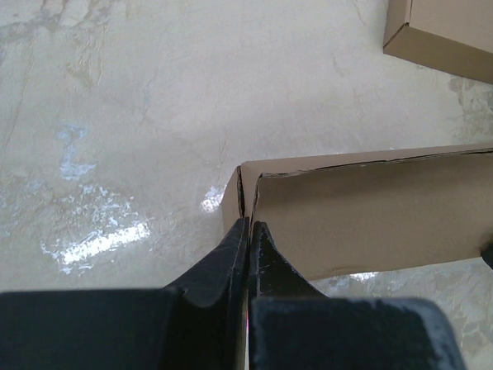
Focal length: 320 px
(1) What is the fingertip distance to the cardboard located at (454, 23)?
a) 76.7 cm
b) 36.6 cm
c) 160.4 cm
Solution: b)
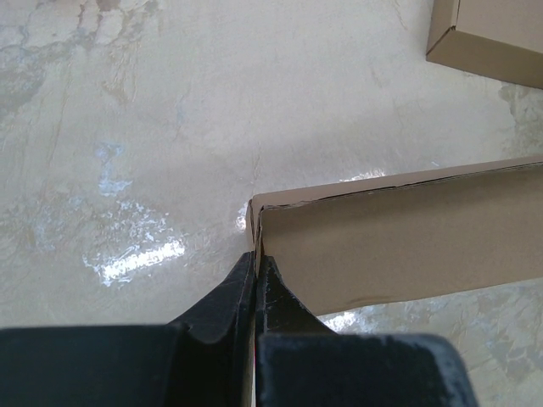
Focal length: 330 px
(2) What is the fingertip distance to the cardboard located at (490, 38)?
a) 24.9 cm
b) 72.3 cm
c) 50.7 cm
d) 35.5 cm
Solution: d)
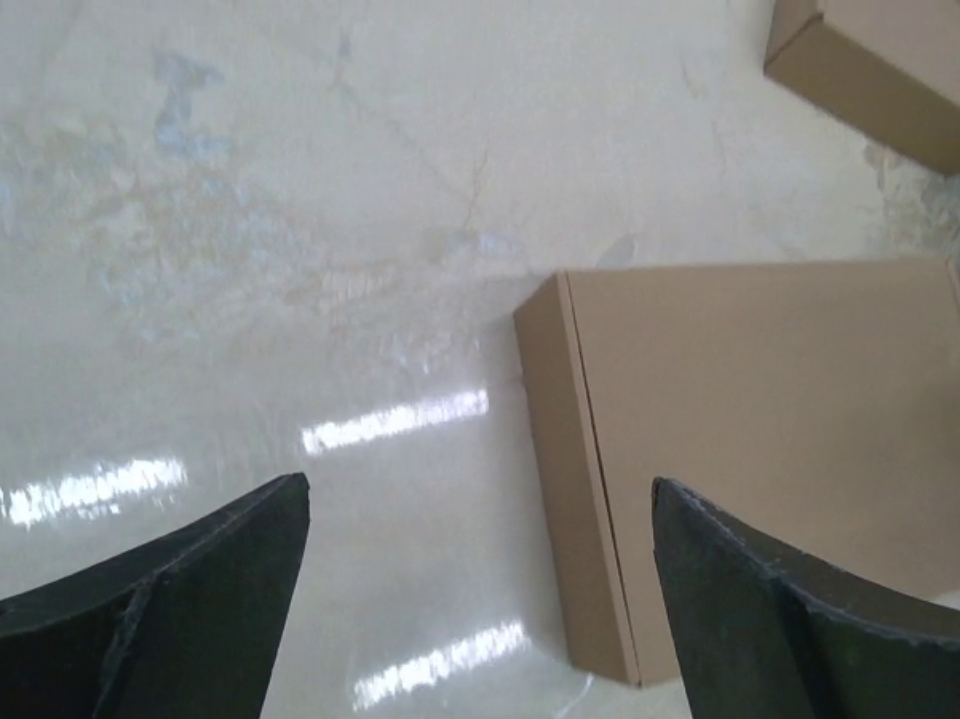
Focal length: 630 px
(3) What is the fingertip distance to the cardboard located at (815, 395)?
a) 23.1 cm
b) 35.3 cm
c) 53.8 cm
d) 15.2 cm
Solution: a)
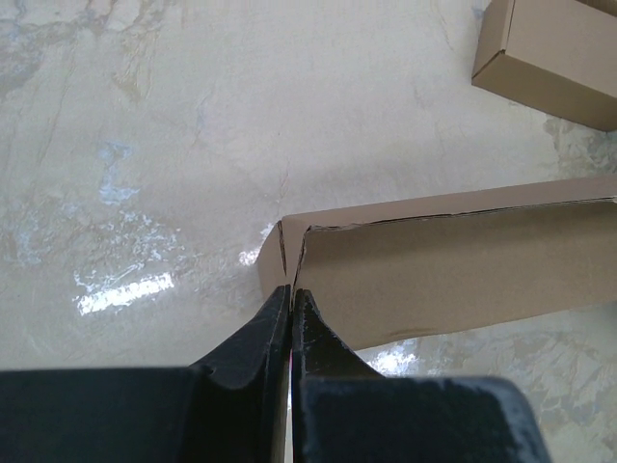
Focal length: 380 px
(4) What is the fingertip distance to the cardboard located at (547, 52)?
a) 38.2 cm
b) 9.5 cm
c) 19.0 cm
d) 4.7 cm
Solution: a)
